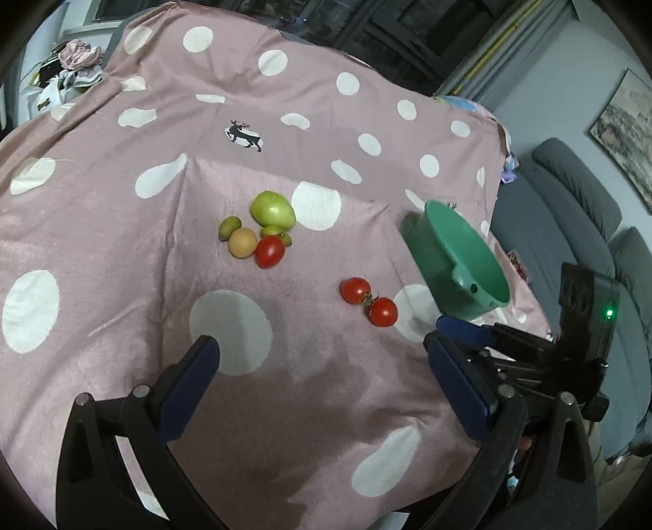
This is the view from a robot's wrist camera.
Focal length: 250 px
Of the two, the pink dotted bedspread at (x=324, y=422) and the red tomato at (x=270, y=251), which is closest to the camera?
When the pink dotted bedspread and the red tomato at (x=270, y=251) are compared by distance to the camera, the closer is the pink dotted bedspread.
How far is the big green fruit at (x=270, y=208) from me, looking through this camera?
Relative to the camera, the big green fruit at (x=270, y=208) sits at a depth of 0.241 m.
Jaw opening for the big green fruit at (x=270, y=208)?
In reality, the big green fruit at (x=270, y=208) is 0.046 m wide.
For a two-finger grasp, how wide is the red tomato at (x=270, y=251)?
The estimated width of the red tomato at (x=270, y=251) is 0.029 m.
